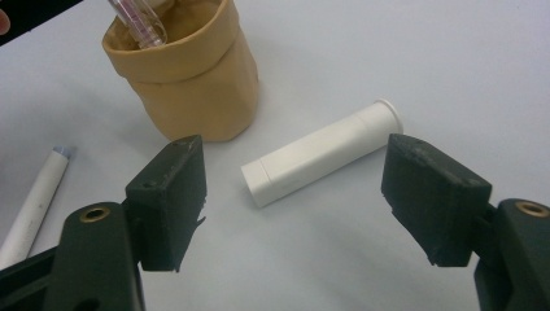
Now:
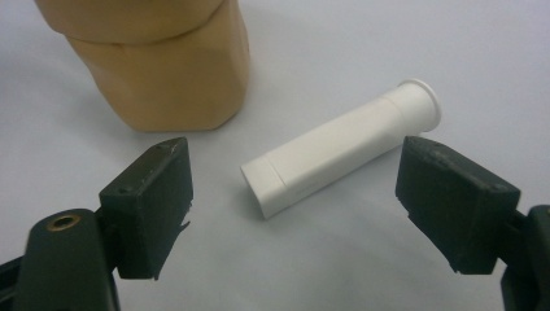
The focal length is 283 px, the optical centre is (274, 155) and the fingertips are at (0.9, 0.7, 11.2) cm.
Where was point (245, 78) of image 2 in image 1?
[253, 100]
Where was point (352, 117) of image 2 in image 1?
[328, 129]
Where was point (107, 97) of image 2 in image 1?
[152, 119]
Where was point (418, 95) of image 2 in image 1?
[382, 112]
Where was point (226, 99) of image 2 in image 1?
[236, 117]
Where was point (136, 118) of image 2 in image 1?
[172, 133]
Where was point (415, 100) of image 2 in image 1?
[379, 117]
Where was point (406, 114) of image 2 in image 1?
[370, 128]
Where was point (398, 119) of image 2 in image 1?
[364, 132]
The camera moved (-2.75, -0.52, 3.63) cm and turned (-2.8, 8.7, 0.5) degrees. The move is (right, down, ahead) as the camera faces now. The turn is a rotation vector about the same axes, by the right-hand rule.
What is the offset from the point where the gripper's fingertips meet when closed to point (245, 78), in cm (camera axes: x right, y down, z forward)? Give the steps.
Same point in image 1: (253, 100)
Lens distortion: small
With the camera's turn undone = (253, 100) rotated by (2.8, -8.7, -0.5) degrees = (208, 84)
Shift in x = 208 − 245 = -37 px
Pixels from centre = 208 − 274 = -66 px
Depth = (focal length × move right − pixels from centre × move ahead) ÷ shift = (283 × (-2.75) − (-66) × 3.63) ÷ (-37) = (-778.25 − (-239.58)) ÷ (-37) = -538.67 ÷ (-37) = 14.6 cm
Right of the camera = (x − centre x) × depth ÷ focal length = (245 − 274) × 14.6 ÷ 283 = -1.5 cm
Down from the camera = (y − centre y) × depth ÷ focal length = (78 − 155) × 14.6 ÷ 283 = -4.0 cm
Offset = (right, down, depth) − fingertips = (-1.5, -4.0, 14.6) − (0.9, 0.7, 11.2) = (-2.4, -4.7, 3.4) cm
Would closing now pinch that exact spot? no
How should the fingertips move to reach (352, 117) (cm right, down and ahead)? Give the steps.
Same point in image 1: (328, 129)
Lens distortion: small
With the camera's turn undone = (328, 129) rotated by (2.8, -8.7, -0.5) degrees = (284, 115)
Shift in x = 284 − 352 = -68 px
Pixels from centre = 284 − 274 = 10 px
Depth = (focal length × move right − pixels from centre × move ahead) ÷ shift = (283 × (-2.75) − 10 × 3.63) ÷ (-68) = (-778.25 − 36.3) ÷ (-68) = -814.55 ÷ (-68) = 12.0 cm
Right of the camera = (x − centre x) × depth ÷ focal length = (352 − 274) × 12.0 ÷ 283 = 3.3 cm
Down from the camera = (y − centre y) × depth ÷ focal length = (117 − 155) × 12.0 ÷ 283 = -1.6 cm
Offset = (right, down, depth) − fingertips = (3.3, -1.6, 12.0) − (0.9, 0.7, 11.2) = (2.4, -2.3, 0.8) cm
Would closing now pinch that exact spot? no
